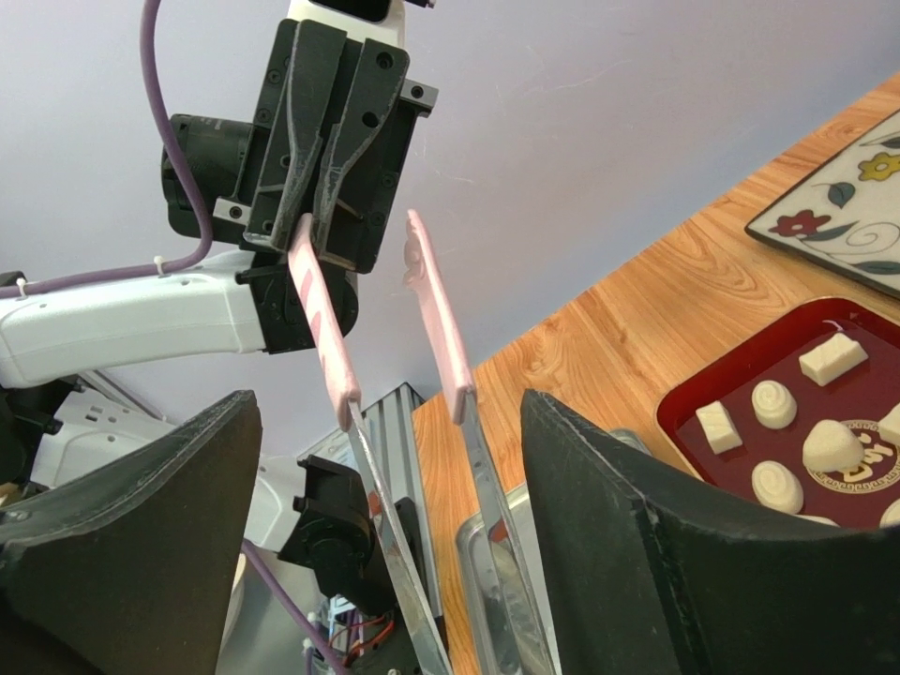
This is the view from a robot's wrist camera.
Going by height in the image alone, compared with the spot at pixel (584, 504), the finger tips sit higher.
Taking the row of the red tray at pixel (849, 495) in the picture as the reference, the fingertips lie above it.
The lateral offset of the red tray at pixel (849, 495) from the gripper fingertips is 28.3cm to the right.
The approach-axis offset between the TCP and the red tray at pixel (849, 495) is 7.7cm.
